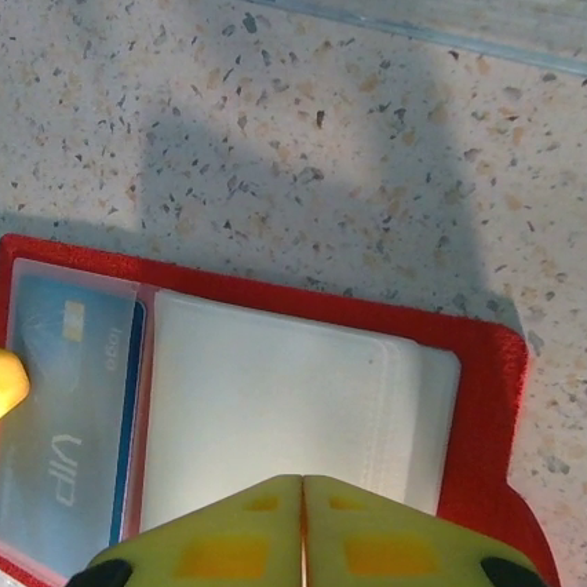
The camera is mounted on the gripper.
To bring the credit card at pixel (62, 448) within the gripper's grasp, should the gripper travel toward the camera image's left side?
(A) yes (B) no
A

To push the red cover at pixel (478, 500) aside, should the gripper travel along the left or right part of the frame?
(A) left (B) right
B

